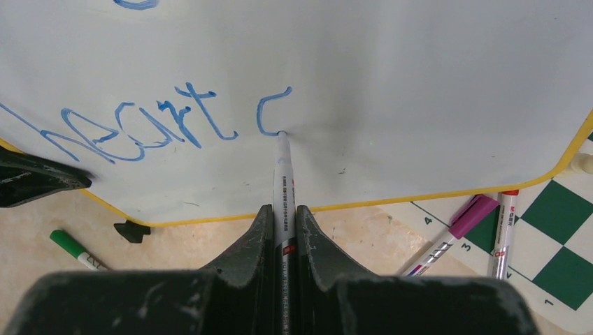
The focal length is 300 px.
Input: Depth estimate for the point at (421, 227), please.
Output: The camera is 252 millimeters from the point at (421, 227).
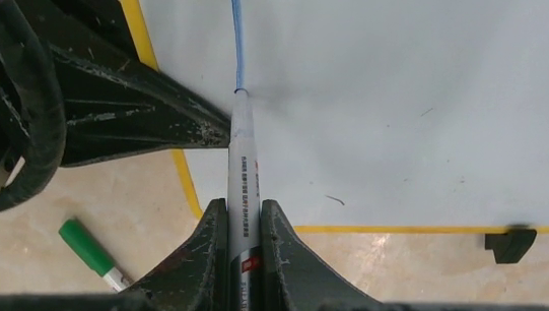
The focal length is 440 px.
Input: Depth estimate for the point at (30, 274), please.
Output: The camera is 286 millimeters from the point at (30, 274).
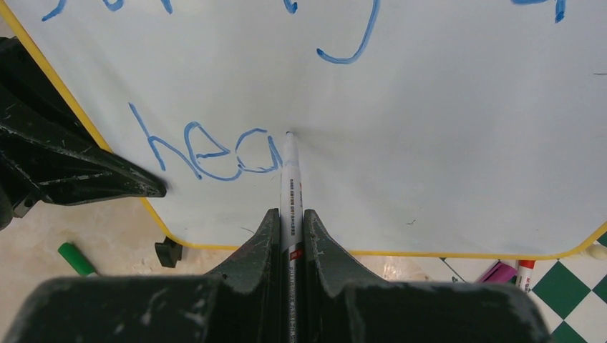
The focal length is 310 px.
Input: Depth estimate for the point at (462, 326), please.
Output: The camera is 30 millimeters from the point at (462, 326).
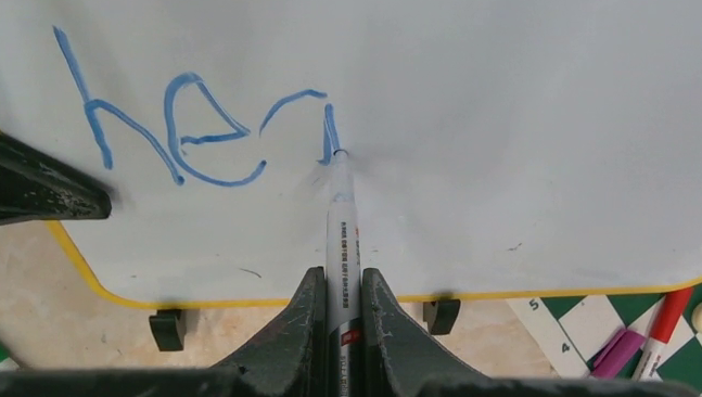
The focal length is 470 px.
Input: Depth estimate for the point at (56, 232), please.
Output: The camera is 202 millimeters from the point at (56, 232).
